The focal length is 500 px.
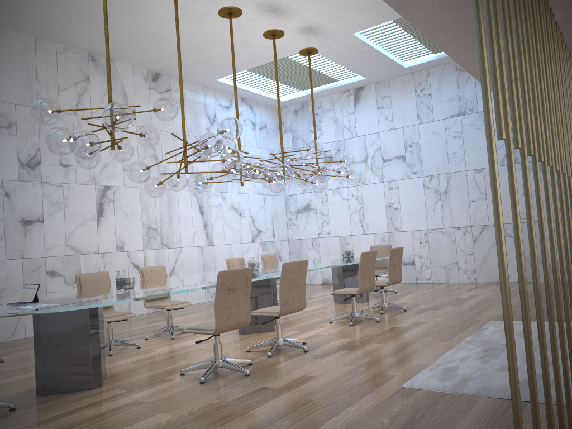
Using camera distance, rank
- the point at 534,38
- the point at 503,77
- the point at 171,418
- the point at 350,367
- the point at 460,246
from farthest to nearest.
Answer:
the point at 460,246
the point at 350,367
the point at 171,418
the point at 534,38
the point at 503,77

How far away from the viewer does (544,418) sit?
3.09 metres

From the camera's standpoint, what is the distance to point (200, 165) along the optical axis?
11356 millimetres

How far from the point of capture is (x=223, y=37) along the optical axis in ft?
29.5

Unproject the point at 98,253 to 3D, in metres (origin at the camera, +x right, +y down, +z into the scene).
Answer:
(-3.41, 0.72, 9.01)

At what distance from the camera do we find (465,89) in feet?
36.4

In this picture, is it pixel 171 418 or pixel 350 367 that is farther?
pixel 350 367

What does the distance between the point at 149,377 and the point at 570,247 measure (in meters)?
3.81

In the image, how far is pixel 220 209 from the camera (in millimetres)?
11749

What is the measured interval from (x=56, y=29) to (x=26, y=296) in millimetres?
5504

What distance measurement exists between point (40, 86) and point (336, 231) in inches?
301

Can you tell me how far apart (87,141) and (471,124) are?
8.87m

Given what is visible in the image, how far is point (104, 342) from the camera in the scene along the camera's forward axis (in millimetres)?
4951

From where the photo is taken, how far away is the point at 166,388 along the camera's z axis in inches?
172

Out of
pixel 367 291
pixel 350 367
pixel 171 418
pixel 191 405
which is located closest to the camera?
pixel 171 418

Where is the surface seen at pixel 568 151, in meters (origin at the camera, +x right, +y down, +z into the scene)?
(1.66, -0.37, 2.91)

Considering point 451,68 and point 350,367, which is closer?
point 350,367

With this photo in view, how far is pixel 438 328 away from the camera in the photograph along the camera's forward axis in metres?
6.18

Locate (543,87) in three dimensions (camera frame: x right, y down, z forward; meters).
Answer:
(1.17, -0.57, 2.25)

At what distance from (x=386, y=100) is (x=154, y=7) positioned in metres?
6.39

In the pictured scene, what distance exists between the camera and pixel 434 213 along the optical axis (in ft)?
37.7

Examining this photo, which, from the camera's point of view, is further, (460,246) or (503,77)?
(460,246)

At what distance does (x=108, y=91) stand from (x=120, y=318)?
2.76m
